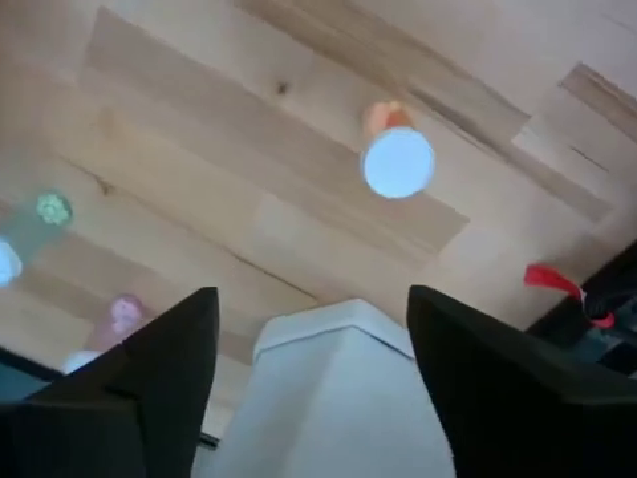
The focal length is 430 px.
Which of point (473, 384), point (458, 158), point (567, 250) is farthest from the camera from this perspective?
point (567, 250)

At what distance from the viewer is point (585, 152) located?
0.223m

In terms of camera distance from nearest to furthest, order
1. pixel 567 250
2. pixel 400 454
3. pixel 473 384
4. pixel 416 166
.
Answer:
pixel 473 384, pixel 416 166, pixel 400 454, pixel 567 250

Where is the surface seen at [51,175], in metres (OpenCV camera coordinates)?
(-0.158, -0.037, 0.240)

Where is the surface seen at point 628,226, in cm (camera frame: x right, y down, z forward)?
(16.5, -0.7, 24.4)

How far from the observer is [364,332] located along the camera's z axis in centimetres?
26.0

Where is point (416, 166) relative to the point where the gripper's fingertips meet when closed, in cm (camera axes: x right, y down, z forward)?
(3.5, -4.5, 5.6)

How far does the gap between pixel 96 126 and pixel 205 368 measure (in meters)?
0.188

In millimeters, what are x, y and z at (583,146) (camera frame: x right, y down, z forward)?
(129, -45, 222)

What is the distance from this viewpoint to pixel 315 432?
7.66 inches

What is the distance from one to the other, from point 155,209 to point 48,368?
0.628ft

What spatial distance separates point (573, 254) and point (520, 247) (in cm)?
3.0

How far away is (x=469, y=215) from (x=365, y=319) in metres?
0.085

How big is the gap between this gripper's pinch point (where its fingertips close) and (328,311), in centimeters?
16.9

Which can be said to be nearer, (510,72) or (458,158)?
(510,72)

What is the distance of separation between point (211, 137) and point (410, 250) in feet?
0.425

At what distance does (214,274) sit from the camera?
27.4 cm

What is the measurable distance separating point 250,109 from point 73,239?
146 millimetres

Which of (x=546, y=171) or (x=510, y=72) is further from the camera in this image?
(x=546, y=171)

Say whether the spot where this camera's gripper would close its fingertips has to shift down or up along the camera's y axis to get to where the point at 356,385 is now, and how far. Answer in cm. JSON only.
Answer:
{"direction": "down", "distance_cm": 5.8}

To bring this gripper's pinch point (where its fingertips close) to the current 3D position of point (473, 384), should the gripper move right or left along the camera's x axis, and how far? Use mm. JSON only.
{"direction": "right", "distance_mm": 27}

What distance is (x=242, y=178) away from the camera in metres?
0.237

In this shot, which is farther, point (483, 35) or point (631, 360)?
point (631, 360)

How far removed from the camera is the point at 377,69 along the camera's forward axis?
205 millimetres

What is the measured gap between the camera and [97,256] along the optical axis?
270 millimetres

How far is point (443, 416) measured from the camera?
9.3cm

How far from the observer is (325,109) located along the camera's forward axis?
21.6cm
